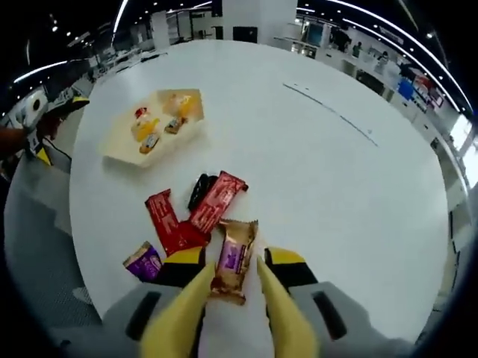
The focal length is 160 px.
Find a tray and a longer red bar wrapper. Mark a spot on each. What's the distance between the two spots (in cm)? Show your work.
Tray: pixel (119, 153), depth ≈ 21.9 cm
Longer red bar wrapper: pixel (218, 200), depth ≈ 16.2 cm
Offset across the image ≈ 20.0 cm
Depth offset = 21.9 − 16.2 = 5.7 cm
Distance = √(offset across the image² + depth offset²) = √(20.0² + 5.7²) = 20.8 cm
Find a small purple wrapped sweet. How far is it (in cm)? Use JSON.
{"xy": [143, 261], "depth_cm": 12.6}
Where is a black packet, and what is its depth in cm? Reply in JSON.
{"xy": [199, 190], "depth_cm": 17.4}
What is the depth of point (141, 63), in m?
0.721
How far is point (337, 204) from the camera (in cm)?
17.2
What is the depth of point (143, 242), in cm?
14.8
